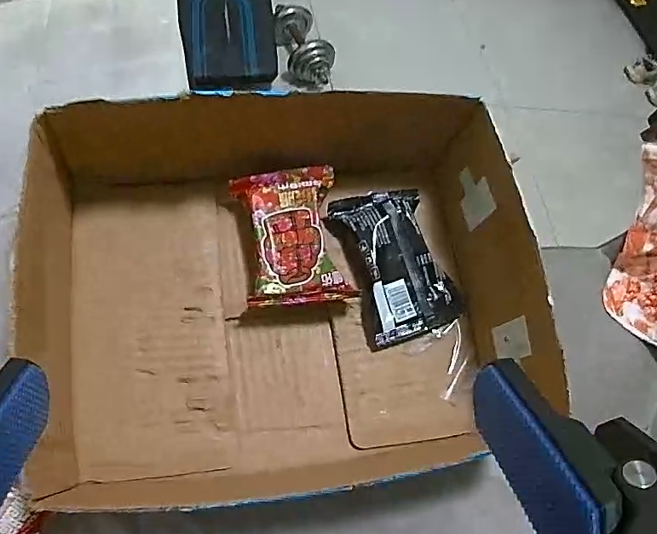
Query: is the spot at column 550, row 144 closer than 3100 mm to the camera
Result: Yep.
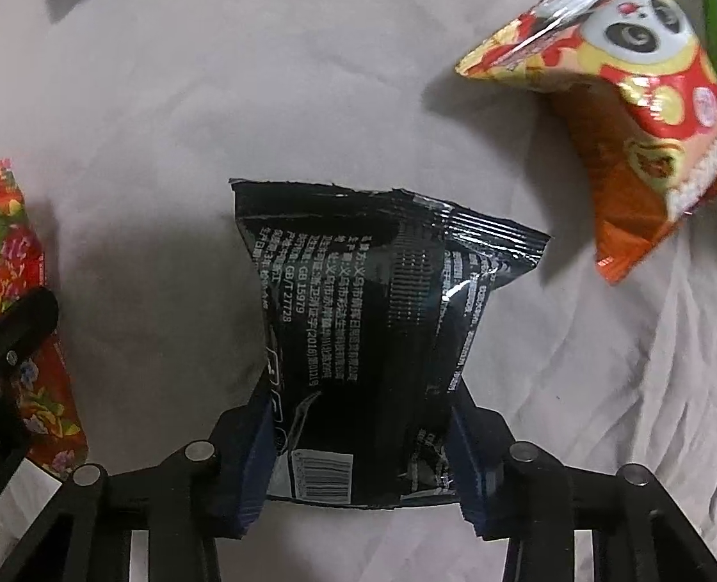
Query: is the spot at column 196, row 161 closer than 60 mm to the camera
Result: Nope.
